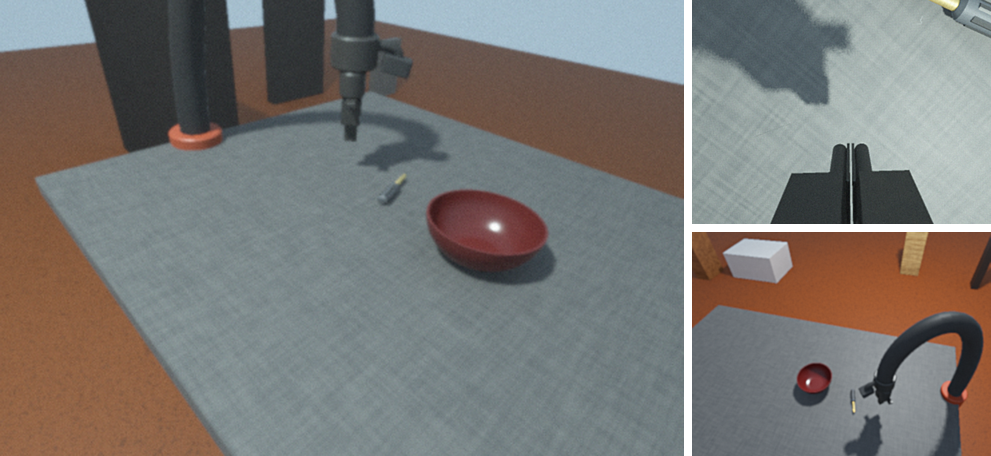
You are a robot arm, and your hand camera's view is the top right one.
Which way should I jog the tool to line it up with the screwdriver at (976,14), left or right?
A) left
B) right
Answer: B)
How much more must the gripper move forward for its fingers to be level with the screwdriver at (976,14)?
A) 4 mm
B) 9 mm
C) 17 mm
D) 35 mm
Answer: D)
